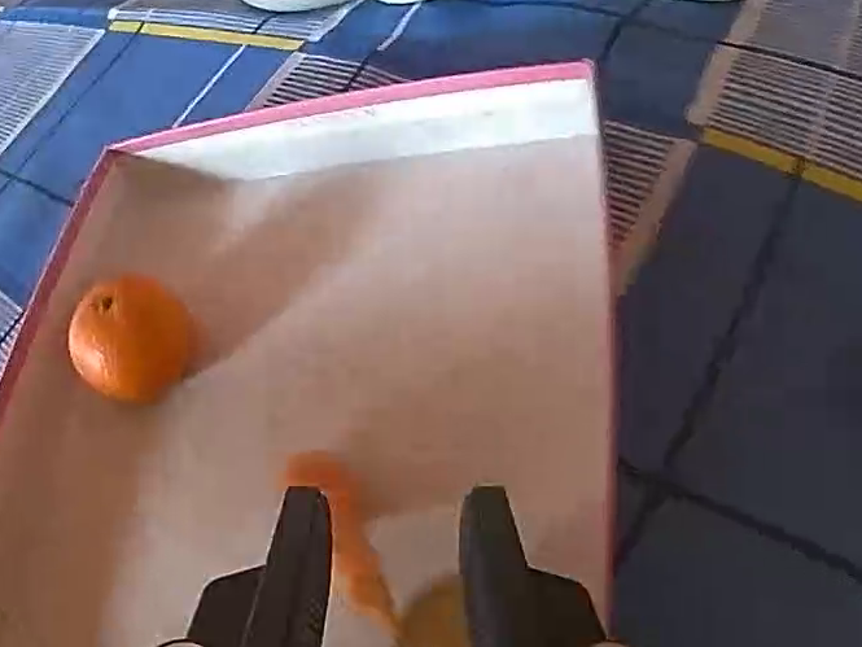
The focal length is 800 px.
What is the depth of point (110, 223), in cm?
29.1
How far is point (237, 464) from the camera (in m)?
0.225
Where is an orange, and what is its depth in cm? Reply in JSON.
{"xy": [126, 336], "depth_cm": 22.9}
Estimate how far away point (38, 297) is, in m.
0.257
